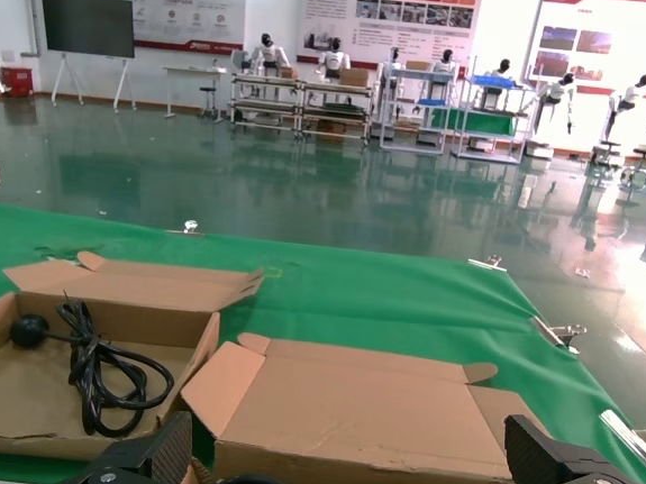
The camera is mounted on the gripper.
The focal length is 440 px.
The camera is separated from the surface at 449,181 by 523.3 cm.
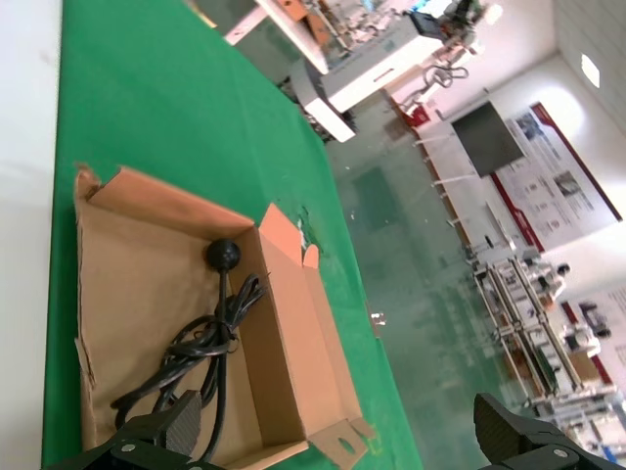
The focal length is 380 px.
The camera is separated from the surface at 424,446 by 263.2 cm.
